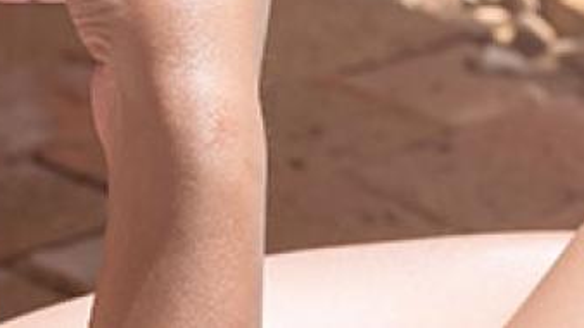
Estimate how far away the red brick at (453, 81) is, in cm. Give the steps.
Endpoints: (341, 80), (566, 97)
Physical size: about 27.4 cm
Size in pixels = sqrt((566 - 341)^2 + (97 - 80)^2) = 226 px
Focal length: about 2500 px
Distance from the camera = focal length * physical size / size in pixels = 2500 * 27.4 / 226 = 303.1 cm
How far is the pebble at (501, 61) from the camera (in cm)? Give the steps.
Endpoints: (470, 56), (533, 66)
Physical size: about 7.8 cm
Size in pixels = sqrt((533 - 470)^2 + (66 - 56)^2) = 64 px
Distance from the camera = focal length * physical size / size in pixels = 2500 * 7.8 / 64 = 304.7 cm
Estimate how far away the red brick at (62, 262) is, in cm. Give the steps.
Endpoints: (20, 269), (102, 245)
Physical size: about 8.8 cm
Size in pixels = sqrt((102 - 20)^2 + (269 - 245)^2) = 85 px
Distance from the camera = focal length * physical size / size in pixels = 2500 * 8.8 / 85 = 258.8 cm
